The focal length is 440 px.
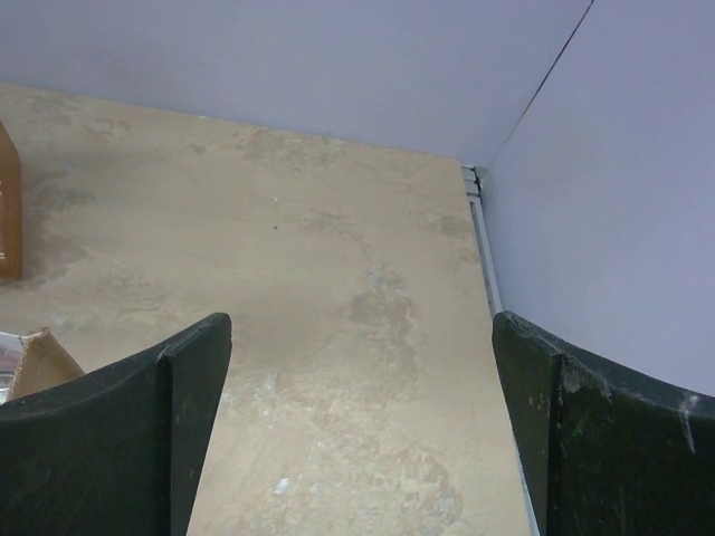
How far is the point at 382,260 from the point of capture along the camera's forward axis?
22.53 inches

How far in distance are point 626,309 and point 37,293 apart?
59.5 centimetres

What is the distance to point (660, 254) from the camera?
39.1 centimetres

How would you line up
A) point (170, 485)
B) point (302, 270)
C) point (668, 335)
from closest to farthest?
1. point (170, 485)
2. point (668, 335)
3. point (302, 270)

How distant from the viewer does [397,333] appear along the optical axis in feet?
1.705

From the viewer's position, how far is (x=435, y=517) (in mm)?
418

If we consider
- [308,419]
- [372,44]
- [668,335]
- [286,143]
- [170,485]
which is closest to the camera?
[170,485]

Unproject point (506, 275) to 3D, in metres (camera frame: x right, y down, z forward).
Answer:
(0.210, 0.002, 0.649)

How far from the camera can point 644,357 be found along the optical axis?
15.54 inches

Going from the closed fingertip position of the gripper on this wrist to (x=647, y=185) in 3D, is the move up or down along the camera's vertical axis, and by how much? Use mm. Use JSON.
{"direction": "up", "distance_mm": 100}

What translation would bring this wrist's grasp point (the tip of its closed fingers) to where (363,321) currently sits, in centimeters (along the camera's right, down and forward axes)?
(0.0, 4.0, 36.8)

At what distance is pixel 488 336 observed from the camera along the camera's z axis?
0.546 m

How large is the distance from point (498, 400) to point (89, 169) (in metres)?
0.575

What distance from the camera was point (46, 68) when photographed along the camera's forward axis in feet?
1.923

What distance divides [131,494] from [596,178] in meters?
0.525

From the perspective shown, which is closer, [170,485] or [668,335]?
[170,485]

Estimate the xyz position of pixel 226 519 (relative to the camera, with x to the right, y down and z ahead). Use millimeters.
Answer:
(-121, 215, 380)

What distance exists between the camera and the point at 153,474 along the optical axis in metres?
0.095

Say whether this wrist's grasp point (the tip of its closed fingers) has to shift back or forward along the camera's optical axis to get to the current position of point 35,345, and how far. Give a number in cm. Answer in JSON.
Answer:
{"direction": "forward", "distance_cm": 12.8}

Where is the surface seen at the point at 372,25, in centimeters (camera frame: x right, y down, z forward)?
(1.0, -31.6, 55.2)

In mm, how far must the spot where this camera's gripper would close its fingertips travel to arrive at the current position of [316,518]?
324

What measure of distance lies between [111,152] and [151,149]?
0.161 ft

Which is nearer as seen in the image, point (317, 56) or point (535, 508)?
point (535, 508)

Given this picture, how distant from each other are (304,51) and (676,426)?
61.8 centimetres

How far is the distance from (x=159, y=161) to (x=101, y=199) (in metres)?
0.091

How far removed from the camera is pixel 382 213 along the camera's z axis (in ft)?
2.028

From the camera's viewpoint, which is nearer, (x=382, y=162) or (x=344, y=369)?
(x=344, y=369)
